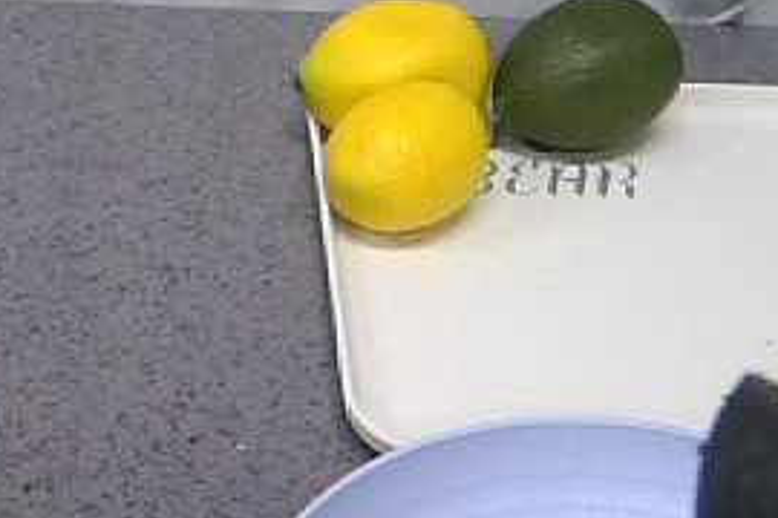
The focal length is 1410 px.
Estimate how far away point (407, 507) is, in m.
0.412
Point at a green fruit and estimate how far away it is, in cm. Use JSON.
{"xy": [592, 67], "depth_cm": 59.6}
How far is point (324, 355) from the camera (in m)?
0.504
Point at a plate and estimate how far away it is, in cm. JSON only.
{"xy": [586, 499], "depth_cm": 42.7}
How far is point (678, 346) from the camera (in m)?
0.522
